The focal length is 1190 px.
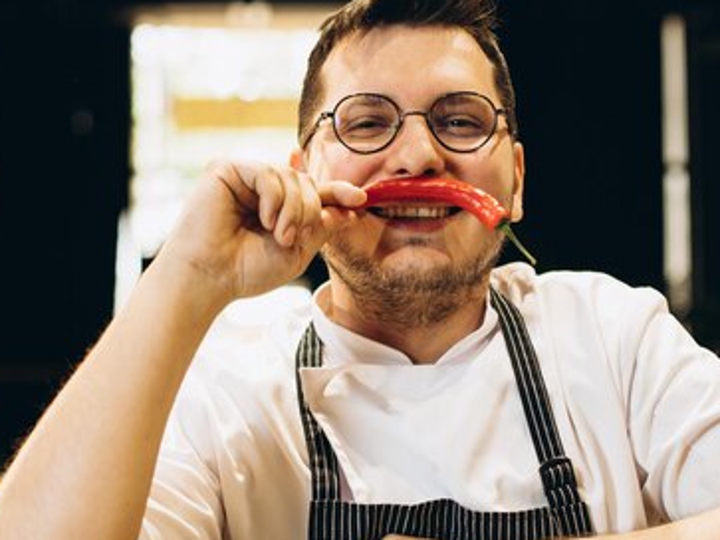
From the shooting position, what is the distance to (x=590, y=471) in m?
1.63

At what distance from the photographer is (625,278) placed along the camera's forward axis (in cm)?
655

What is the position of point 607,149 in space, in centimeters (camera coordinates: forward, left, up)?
(679, -140, 68)

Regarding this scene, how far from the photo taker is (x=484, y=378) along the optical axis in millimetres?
1679

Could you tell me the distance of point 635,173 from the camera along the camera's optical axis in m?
6.75

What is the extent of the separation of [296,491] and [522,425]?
33 centimetres

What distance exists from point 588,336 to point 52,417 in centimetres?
78

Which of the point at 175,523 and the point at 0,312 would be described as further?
the point at 0,312

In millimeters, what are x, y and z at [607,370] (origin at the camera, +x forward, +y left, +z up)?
(1676, -347, -141)

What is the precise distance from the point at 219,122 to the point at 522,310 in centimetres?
515

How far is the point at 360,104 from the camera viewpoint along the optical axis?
167cm

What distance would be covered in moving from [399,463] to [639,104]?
5578mm

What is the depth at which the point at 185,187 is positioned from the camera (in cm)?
673

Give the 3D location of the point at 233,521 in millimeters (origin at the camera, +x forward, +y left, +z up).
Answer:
(1601, 172, -339)

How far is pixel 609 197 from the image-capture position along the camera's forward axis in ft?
22.0

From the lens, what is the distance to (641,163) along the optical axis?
6.78 metres

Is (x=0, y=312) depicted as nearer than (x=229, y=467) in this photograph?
No

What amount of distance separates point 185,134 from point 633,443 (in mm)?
5444

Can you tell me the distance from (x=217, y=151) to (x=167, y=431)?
5.30m

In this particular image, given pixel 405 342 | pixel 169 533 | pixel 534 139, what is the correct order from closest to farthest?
pixel 169 533
pixel 405 342
pixel 534 139

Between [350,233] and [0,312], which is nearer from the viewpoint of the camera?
[350,233]

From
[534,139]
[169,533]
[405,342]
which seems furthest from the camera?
[534,139]

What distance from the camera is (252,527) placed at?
63.4 inches
